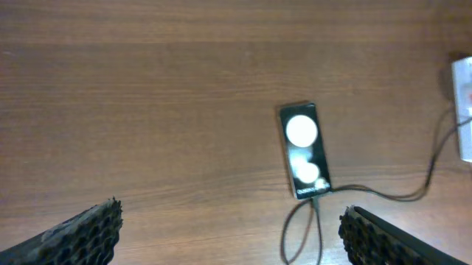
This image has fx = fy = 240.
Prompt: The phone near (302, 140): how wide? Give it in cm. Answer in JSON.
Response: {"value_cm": 7}

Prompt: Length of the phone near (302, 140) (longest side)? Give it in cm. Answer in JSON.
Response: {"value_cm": 16}

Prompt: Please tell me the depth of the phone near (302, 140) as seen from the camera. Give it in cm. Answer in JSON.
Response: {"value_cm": 42}

